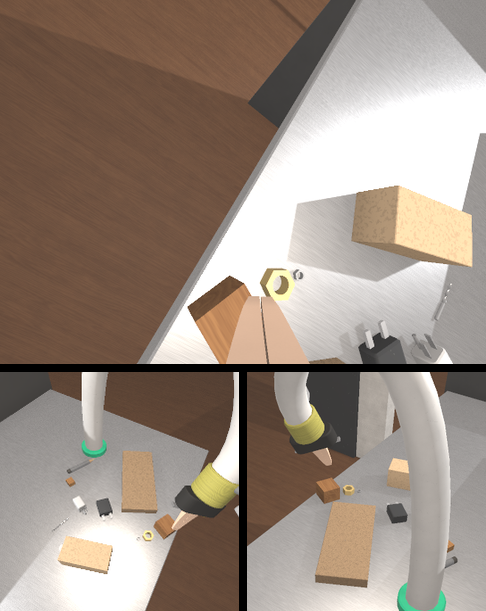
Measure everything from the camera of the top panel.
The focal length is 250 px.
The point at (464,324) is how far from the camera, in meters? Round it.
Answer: 0.31
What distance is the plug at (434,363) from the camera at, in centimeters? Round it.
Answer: 25
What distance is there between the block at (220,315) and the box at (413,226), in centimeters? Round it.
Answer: 20
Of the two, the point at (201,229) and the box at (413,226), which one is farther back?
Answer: point at (201,229)
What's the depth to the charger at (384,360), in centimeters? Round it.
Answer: 23
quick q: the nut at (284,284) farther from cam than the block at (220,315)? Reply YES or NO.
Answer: YES
